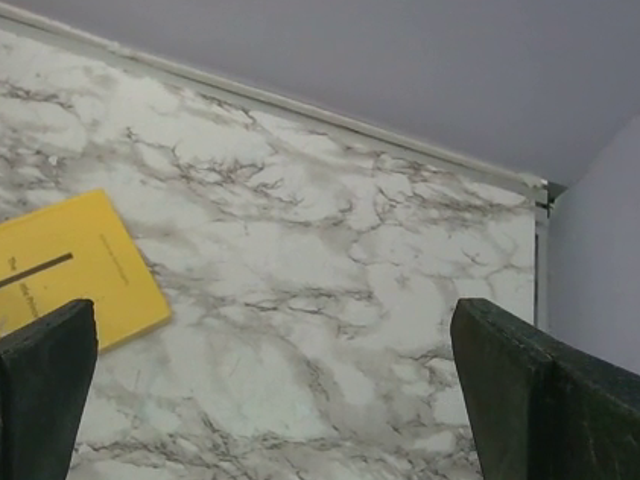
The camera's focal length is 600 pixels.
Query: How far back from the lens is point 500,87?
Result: 25.2in, roughly.
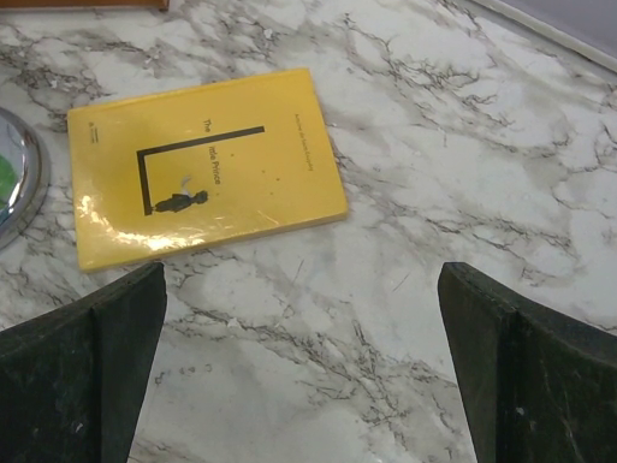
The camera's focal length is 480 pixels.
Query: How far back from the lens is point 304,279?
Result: 15.1in, roughly.
